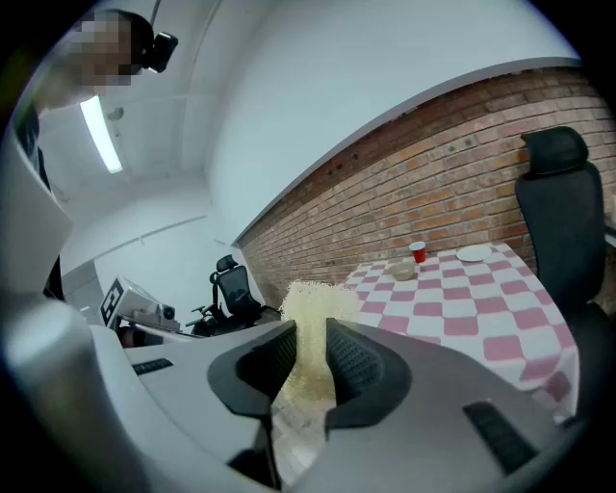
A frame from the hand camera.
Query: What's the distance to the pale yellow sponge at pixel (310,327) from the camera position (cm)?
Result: About 10.5 cm from the camera.
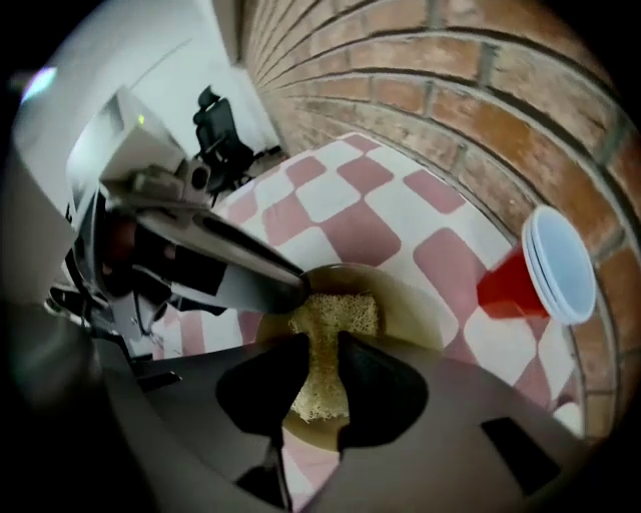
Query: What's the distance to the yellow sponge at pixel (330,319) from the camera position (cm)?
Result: About 11.3 cm from the camera.
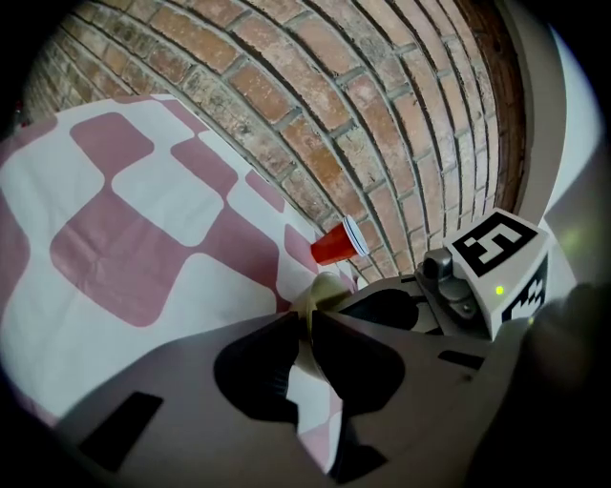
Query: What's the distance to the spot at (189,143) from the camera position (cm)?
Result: About 13.0 cm from the camera.
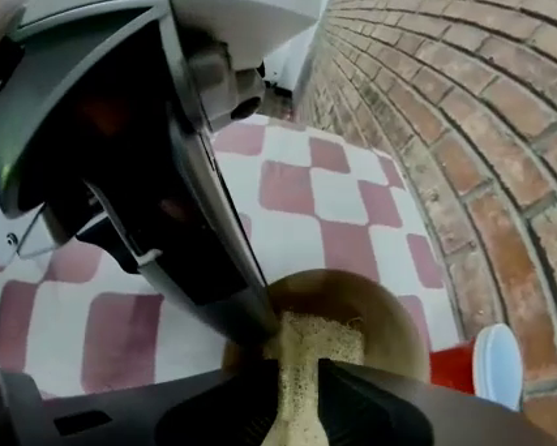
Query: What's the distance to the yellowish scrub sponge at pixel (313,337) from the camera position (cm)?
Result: About 10.5 cm from the camera.
